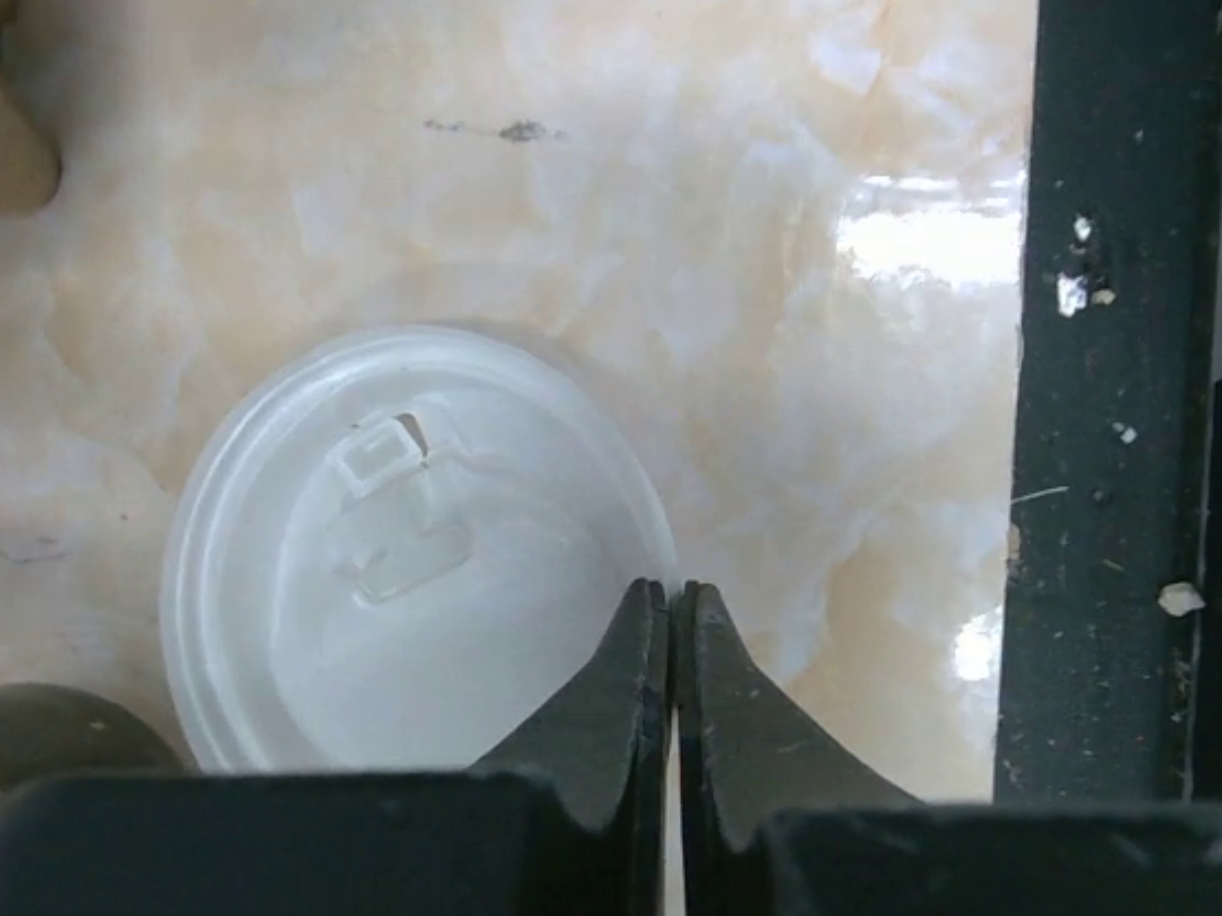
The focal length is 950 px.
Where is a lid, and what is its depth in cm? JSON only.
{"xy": [417, 533], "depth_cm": 16.7}
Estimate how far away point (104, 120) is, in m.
0.181
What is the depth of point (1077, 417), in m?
0.159
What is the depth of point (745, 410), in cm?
16.0
